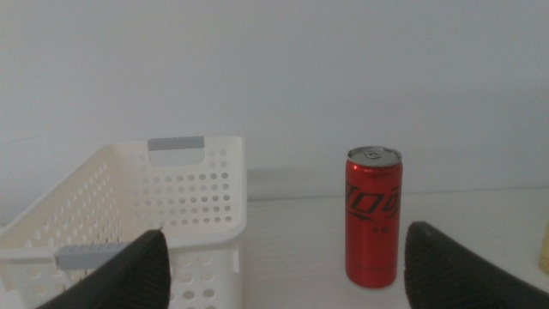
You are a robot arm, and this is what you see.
**Project the fingertip-to-slim red soda can seen at (374, 217) vector onto the approach axis: how long is it (centimetres)?**
24.6cm

**In which lateral direction, left or right, does the slim red soda can seen at (374, 217) sit relative to the gripper?**
Right

